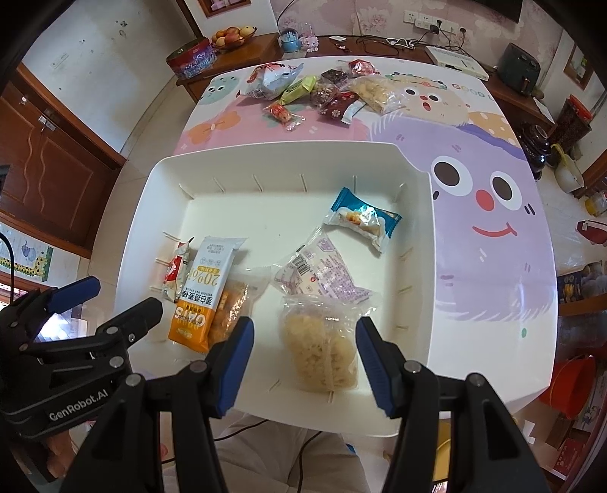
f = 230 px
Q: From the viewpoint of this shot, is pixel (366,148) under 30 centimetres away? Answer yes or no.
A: Yes.
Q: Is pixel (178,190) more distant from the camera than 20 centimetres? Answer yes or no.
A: Yes.
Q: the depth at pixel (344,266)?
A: 22.0 centimetres.
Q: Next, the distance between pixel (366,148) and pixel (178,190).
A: 25.2 centimetres.
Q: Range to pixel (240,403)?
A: 16.2 centimetres.
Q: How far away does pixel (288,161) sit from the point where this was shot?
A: 22.8 centimetres.
